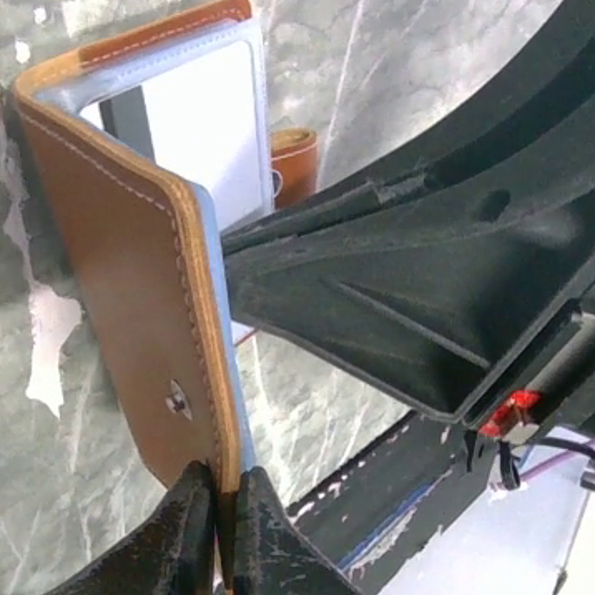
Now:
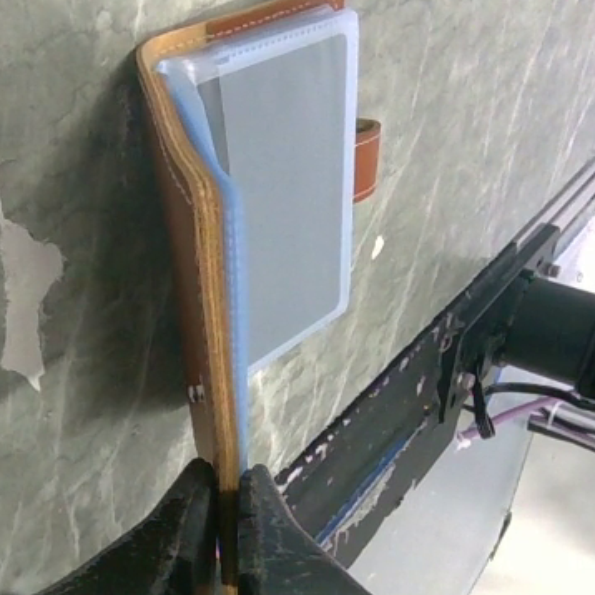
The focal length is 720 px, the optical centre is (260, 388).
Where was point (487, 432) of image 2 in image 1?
[511, 482]
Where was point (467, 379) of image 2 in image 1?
[494, 429]
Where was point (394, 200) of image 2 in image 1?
hidden
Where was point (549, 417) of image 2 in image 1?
out of view
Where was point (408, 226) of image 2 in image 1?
hidden
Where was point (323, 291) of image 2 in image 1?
hidden
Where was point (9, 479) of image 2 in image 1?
[30, 488]
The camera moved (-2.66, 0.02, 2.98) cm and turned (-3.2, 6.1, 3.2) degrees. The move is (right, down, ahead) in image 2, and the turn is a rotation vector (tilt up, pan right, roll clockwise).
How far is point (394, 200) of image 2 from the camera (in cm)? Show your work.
Match in image 1: hidden, so can't triangulate
Depth by eye ≈ 29.5 cm
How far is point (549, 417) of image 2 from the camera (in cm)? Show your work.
Match in image 1: out of view, so can't triangulate
Depth by eye ≈ 81.6 cm
